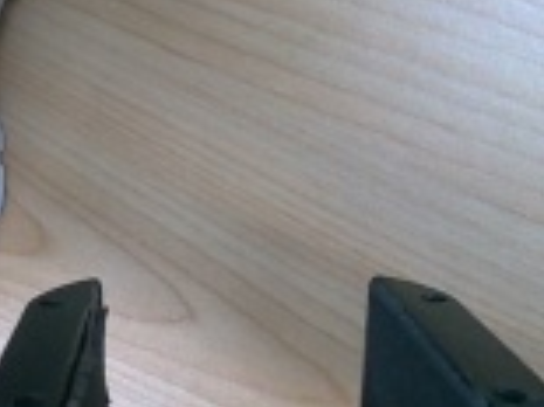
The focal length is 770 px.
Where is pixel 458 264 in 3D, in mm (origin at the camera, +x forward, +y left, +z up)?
(177, -41, -14)

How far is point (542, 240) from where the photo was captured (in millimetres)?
177

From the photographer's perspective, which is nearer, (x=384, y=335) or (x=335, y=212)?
(x=384, y=335)

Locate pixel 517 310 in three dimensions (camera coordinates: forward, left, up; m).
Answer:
(0.175, -0.054, -0.024)

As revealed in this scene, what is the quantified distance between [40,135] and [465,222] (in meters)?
0.102

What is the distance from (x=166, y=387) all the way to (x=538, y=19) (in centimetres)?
11.9

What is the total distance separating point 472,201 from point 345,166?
0.029 meters

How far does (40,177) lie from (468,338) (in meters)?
0.125

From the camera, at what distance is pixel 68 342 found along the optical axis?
0.084 meters

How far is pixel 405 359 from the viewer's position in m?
0.090

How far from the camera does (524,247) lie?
0.581 feet

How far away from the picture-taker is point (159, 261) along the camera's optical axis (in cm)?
17.8

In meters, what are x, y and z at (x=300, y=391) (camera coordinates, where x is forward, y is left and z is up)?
(0.173, -0.006, -0.043)

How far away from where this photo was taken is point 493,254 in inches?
6.97

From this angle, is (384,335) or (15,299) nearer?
(384,335)

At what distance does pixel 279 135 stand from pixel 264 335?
0.153 ft

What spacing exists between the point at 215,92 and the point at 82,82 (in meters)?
0.033

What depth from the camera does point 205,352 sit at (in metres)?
0.175

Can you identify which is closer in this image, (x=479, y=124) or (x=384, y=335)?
(x=384, y=335)

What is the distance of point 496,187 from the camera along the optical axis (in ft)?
0.588

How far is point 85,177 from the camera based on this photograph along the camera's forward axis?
0.182m
